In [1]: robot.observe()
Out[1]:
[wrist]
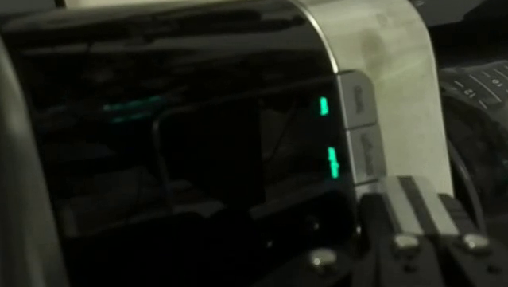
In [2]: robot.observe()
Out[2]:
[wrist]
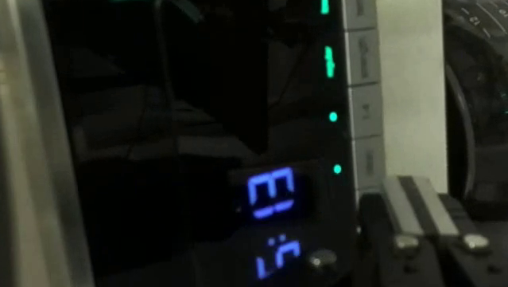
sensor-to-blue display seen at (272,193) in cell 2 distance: 16.7 cm
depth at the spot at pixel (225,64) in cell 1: 15.4 cm
